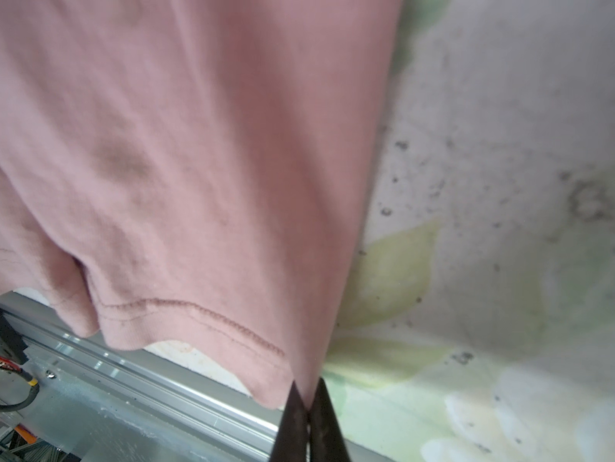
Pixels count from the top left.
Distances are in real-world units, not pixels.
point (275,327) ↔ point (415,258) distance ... 2.0 in
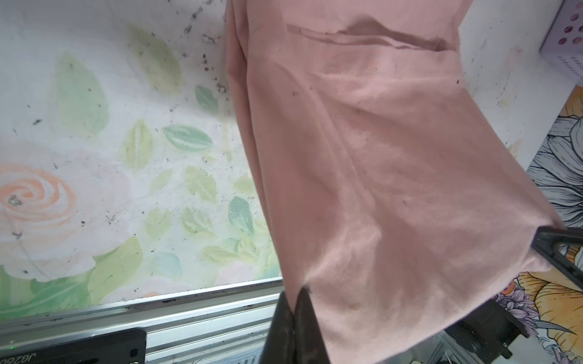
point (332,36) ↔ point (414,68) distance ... 3.5 in
